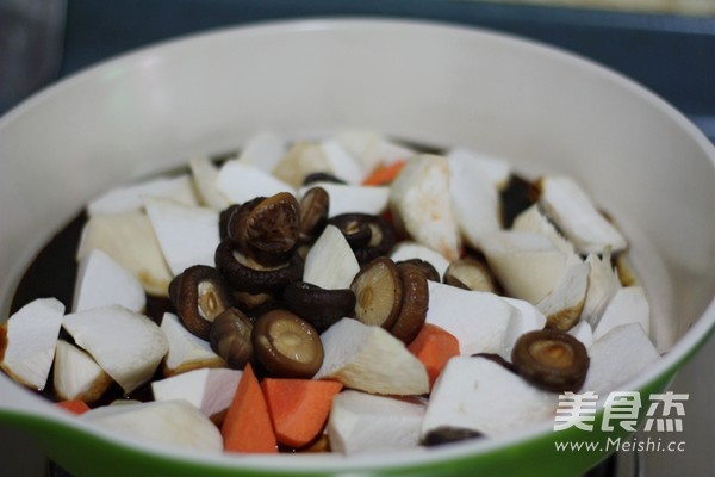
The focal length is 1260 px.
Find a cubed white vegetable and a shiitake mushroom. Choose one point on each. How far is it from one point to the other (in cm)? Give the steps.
Cubed white vegetable: at (160, 423), depth ≈ 44.2 cm
Shiitake mushroom: at (411, 303), depth ≈ 48.6 cm
Offset across the image ≈ 9.9 cm
Depth offset = 48.6 - 44.2 = 4.4 cm
Total distance = sqrt(offset across the image^2 + depth offset^2) = sqrt(9.9^2 + 4.4^2) = 10.8 cm
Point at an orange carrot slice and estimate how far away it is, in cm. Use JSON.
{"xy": [248, 419], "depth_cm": 46.6}
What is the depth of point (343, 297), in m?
0.488
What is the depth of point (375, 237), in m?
0.551
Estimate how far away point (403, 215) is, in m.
0.564
